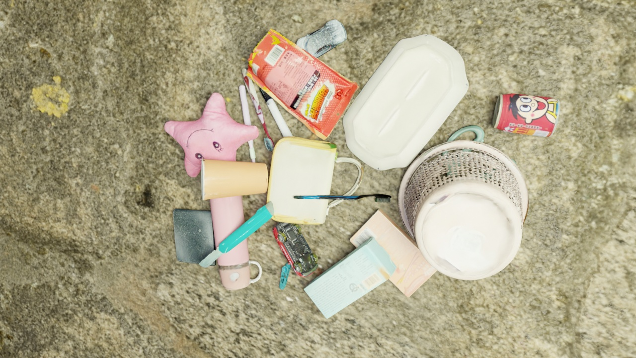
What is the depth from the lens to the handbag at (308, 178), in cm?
89.0
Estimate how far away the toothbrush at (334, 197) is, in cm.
86.7
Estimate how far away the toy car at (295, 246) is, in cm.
91.0
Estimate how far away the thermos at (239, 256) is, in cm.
93.5
